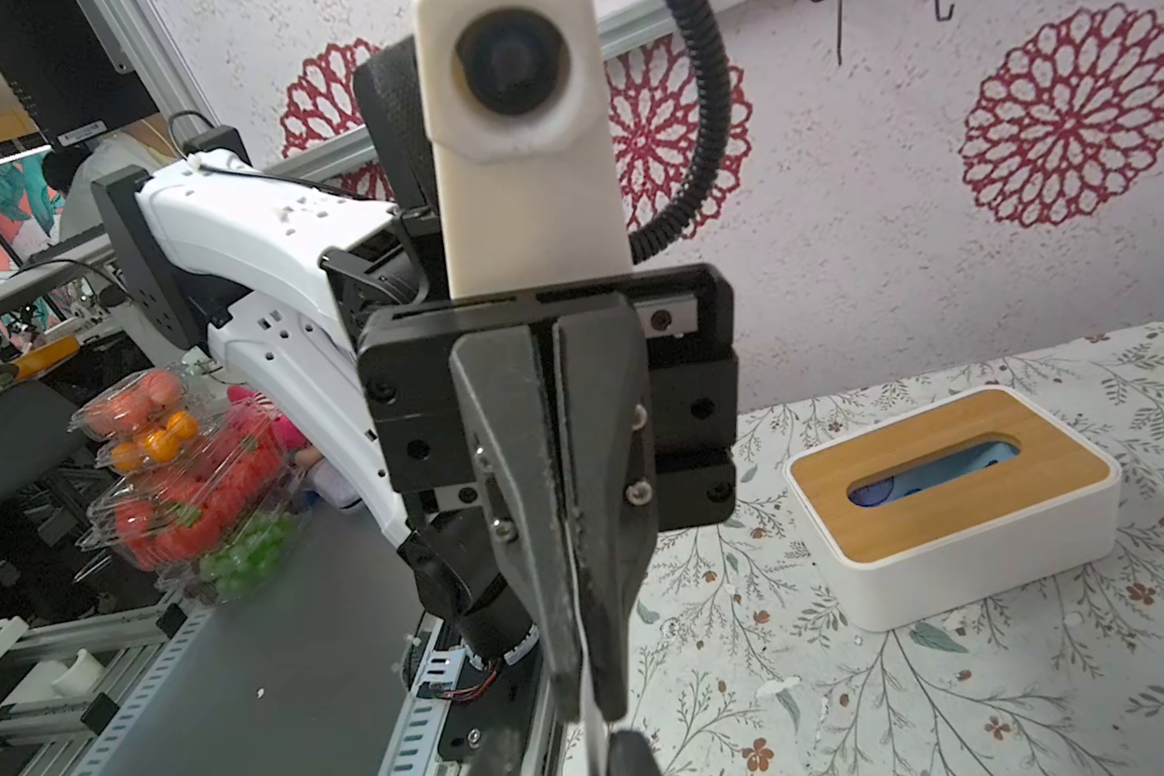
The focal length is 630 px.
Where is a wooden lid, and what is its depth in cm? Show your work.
Location: (1051, 465)
Edges: (818, 514), (1061, 428)
Size in the image = sqrt((1061 - 818)^2 + (514 - 428)^2) = 258 px
Physical size: about 17.1 cm
Depth = focal length * physical size / size in the image = 630 * 17.1 / 258 = 41.8 cm
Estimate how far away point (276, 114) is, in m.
0.66
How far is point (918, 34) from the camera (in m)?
0.54
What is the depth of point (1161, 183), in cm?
57.0
